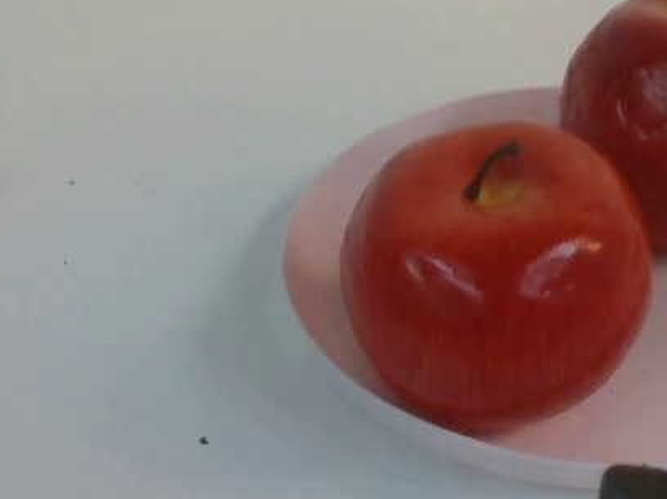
Give your best guess for how wide the apple at pixel (493,276) is.
Answer:
around 7.5 centimetres
Quick one: depth of the apple at pixel (493,276)?
Answer:
around 22.6 centimetres
Estimate how far the apple at pixel (493,276) lies from the pink plate at pixel (317,276) in the physical scene.
Answer:
around 11.0 centimetres
